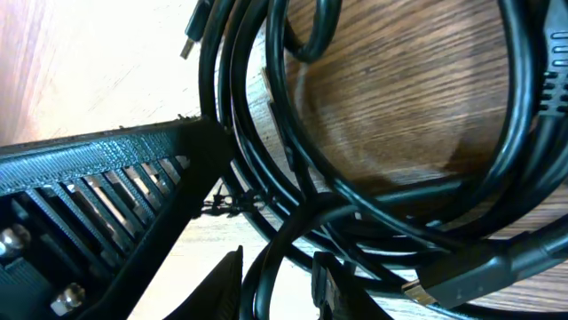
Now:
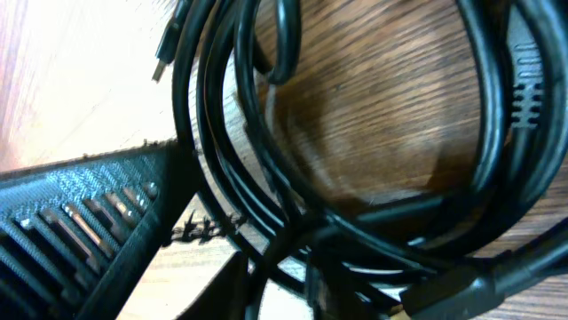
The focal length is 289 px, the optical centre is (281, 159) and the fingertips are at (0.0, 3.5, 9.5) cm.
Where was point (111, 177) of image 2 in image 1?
[149, 148]
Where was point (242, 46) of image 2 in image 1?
[275, 21]
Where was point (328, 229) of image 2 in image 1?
[346, 209]
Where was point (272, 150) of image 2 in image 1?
[297, 129]
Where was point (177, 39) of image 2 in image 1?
[207, 15]
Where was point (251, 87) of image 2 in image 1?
[281, 63]
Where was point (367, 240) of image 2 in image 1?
[386, 219]
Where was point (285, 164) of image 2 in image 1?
[309, 143]
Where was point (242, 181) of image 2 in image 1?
[261, 160]
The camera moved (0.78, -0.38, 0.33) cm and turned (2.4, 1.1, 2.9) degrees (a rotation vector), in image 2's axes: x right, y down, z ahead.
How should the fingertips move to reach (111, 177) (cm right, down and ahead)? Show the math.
In image 1: (149, 148)
Lens distortion: small
Corrected for the turn = (149, 148) rotated by (-2.4, -1.1, -2.9) degrees = (142, 167)
Disparity in x = 142 - 111 = 31 px
Pixels from centre = 142 - 281 = -139 px
Depth = (focal length · move right - pixels from centre · move ahead) / disparity = (289 · 0.78 - (-139) · 0.33) / 31 = (225.42 - (-45.87)) / 31 = 271.29 / 31 = 8.8 cm
Right of the camera = (x - centre x) · depth / focal length = (111 - 281) · 8.8 / 289 = -5.2 cm
Down from the camera = (y - centre y) · depth / focal length = (177 - 159) · 8.8 / 289 = 0.5 cm
From the fingertips = (right, down, depth) - fingertips = (-5.2, 0.5, 8.8) - (0.0, 3.5, 9.5) = (-5.2, -3.0, -0.7) cm
Would closing now pinch that exact spot? no
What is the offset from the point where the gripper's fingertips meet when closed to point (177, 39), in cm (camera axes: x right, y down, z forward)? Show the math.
In image 1: (207, 15)
Lens distortion: small
Corrected for the turn = (207, 15) rotated by (-2.4, -1.1, -2.9) degrees = (196, 33)
Disparity in x = 196 - 177 = 19 px
Pixels from centre = 196 - 281 = -85 px
Depth = (focal length · move right - pixels from centre · move ahead) / disparity = (289 · 0.78 - (-85) · 0.33) / 19 = (225.42 - (-28.05)) / 19 = 253.47 / 19 = 13.3 cm
Right of the camera = (x - centre x) · depth / focal length = (177 - 281) · 13.3 / 289 = -4.8 cm
Down from the camera = (y - centre y) · depth / focal length = (39 - 159) · 13.3 / 289 = -5.5 cm
From the fingertips = (right, down, depth) - fingertips = (-4.8, -5.5, 13.3) - (0.0, 3.5, 9.5) = (-4.8, -9.0, 3.8) cm
Would closing now pinch that exact spot? no
